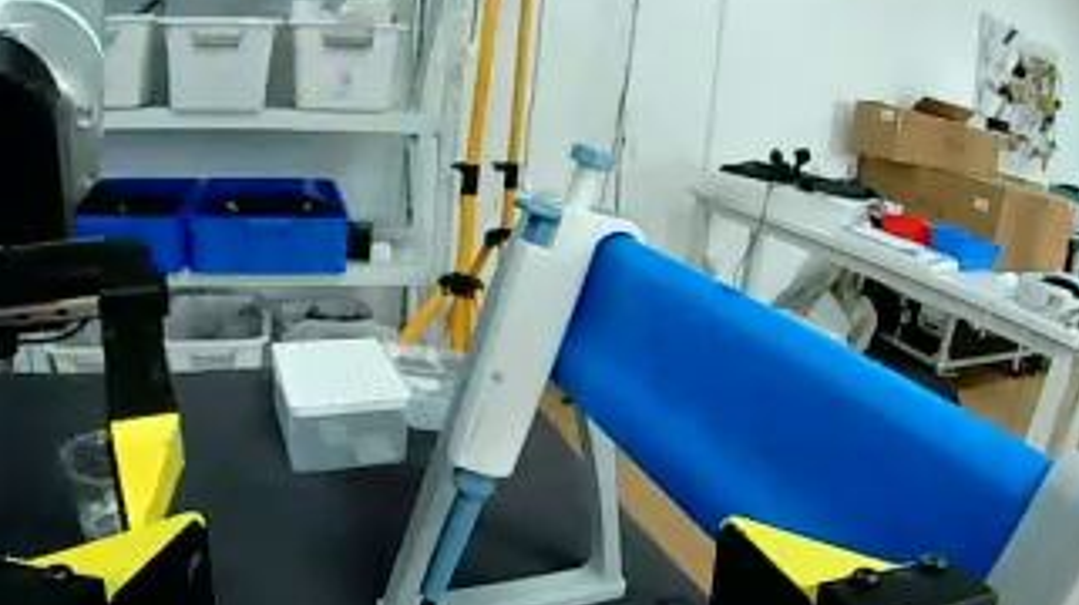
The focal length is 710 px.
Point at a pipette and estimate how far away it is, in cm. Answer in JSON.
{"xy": [475, 408], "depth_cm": 29.3}
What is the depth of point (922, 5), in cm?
294.9
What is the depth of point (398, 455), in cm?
59.9
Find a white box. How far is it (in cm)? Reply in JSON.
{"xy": [354, 401], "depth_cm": 57.1}
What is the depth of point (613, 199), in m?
2.684
